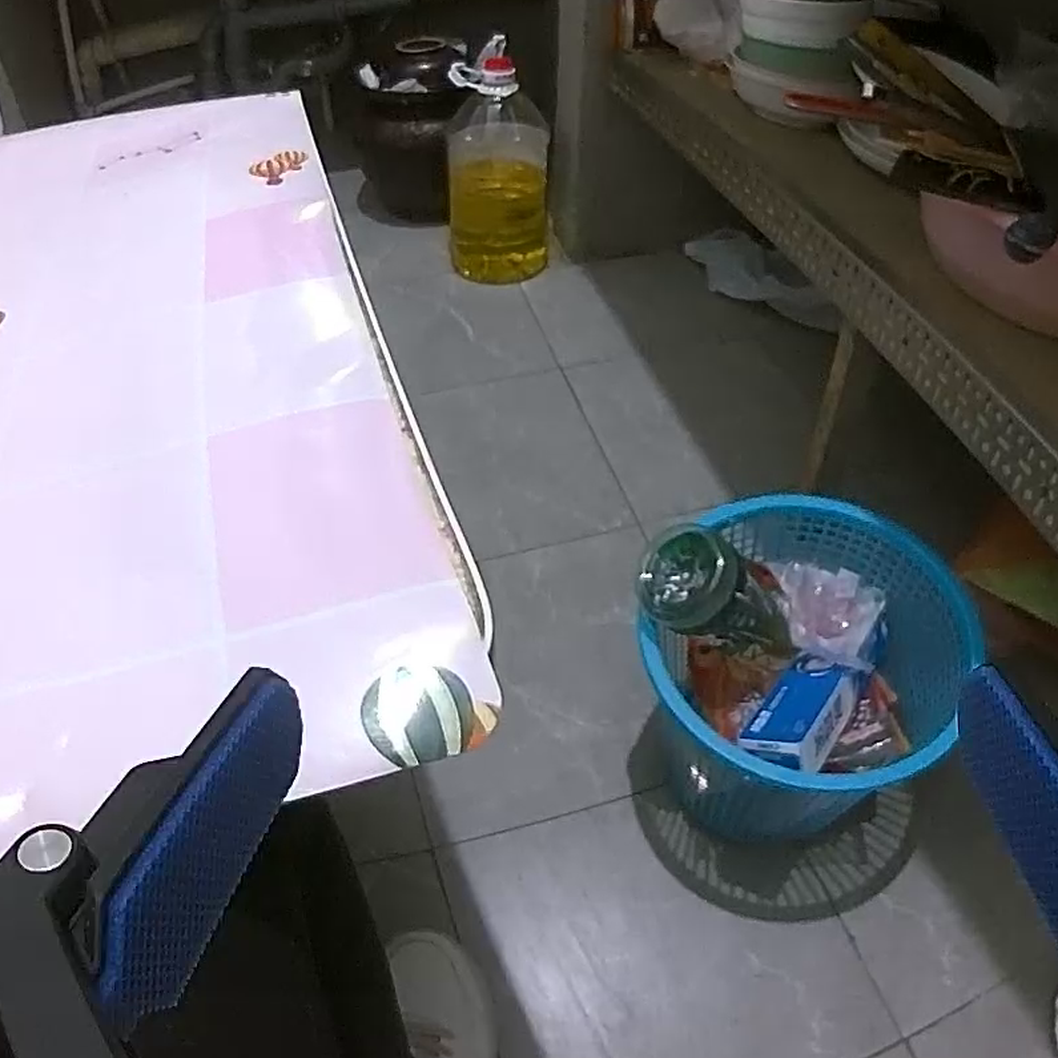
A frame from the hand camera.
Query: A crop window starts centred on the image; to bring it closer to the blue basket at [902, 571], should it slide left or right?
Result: right
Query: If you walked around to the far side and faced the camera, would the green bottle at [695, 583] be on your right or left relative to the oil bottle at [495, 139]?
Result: left
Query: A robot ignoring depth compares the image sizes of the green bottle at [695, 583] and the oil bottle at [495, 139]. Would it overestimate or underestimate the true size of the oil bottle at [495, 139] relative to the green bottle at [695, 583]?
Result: underestimate
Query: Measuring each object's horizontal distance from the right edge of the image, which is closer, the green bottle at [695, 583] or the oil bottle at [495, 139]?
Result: the green bottle
